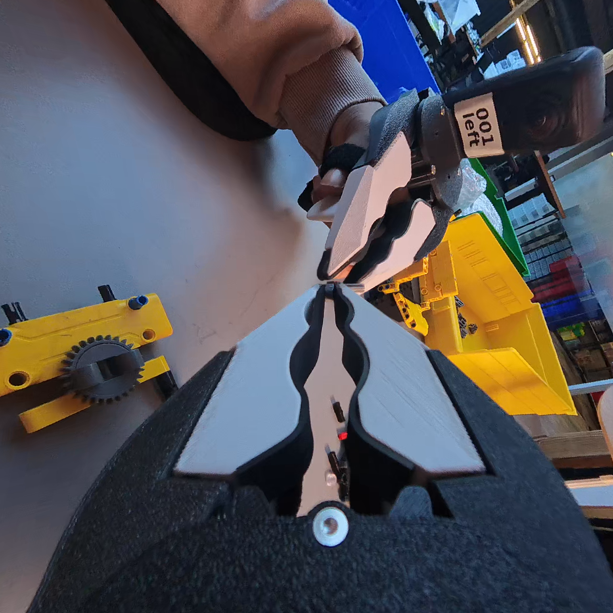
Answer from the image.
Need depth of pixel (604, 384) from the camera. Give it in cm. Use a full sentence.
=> Looking through the camera, pixel (604, 384) is about 291.3 cm away.
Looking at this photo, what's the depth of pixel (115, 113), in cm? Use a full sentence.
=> Looking through the camera, pixel (115, 113) is about 21.5 cm away.
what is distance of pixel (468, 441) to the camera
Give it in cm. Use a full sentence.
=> From where the picture was taken, pixel (468, 441) is about 6.5 cm away.
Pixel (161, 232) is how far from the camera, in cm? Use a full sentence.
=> The distance between the lens and pixel (161, 232) is 20.5 cm.
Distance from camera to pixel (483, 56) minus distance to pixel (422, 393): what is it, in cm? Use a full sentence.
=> From the camera, pixel (483, 56) is more distant than pixel (422, 393) by 330.8 cm.
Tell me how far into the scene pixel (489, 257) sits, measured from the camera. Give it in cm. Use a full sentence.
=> Measured from the camera, pixel (489, 257) is 48.0 cm away.
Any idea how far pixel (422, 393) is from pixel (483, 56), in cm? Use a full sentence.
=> The straight-line distance between pixel (422, 393) and pixel (483, 56) is 466.8 cm.
